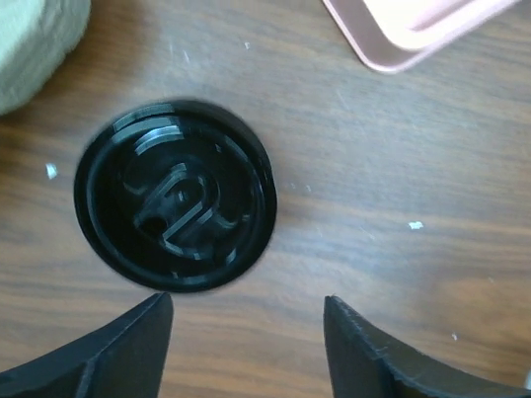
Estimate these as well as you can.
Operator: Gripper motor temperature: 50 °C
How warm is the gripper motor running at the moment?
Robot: 50 °C
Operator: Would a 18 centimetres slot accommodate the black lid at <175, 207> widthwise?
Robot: Yes
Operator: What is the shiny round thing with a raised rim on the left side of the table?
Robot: It looks like a plastic lid or a shallow dish, glossy and black.
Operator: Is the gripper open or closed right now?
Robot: The gripper is open, with a wide gap between its fingers.
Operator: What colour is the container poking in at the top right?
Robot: It is a pale pink.
